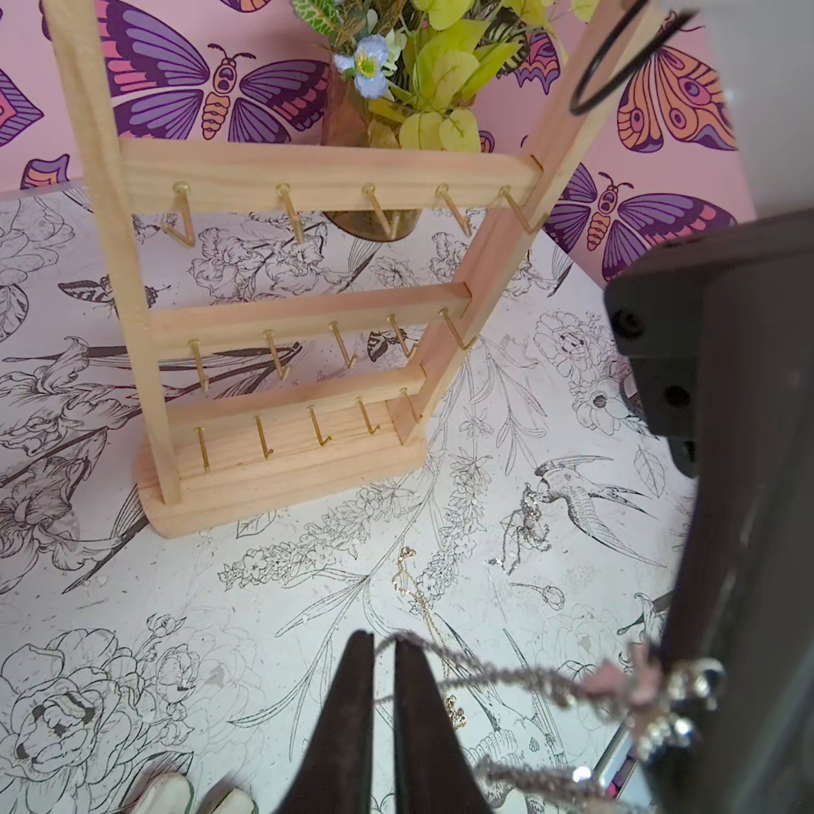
1. left or right to line up w/ the stand seen at <315, 176>?
Left.
2. What distance along the pointing axis separates the jaws from the stand seen at <315, 176> (millimeters)? Roughly is fine. Say it as you would aloud.
One hundred fifty-one millimetres.
